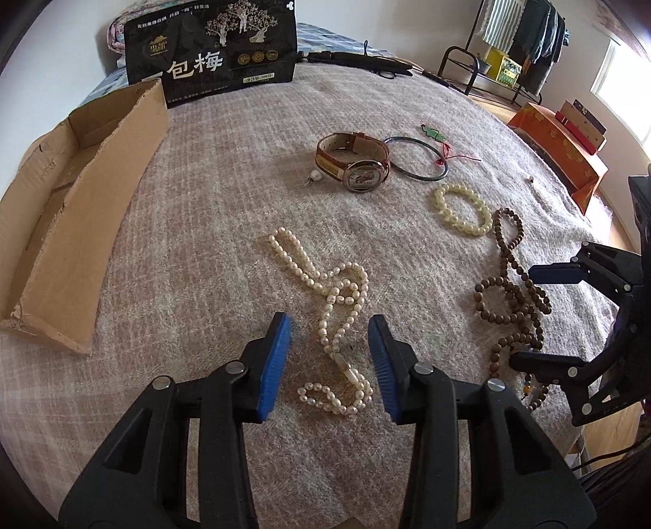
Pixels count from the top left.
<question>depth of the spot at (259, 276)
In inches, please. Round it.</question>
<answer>6 inches</answer>
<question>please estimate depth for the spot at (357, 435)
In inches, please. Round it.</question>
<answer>4 inches</answer>
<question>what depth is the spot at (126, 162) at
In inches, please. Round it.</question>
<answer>5 inches</answer>
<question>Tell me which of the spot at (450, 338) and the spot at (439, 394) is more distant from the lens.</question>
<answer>the spot at (450, 338)</answer>
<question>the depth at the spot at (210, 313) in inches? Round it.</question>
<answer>5 inches</answer>
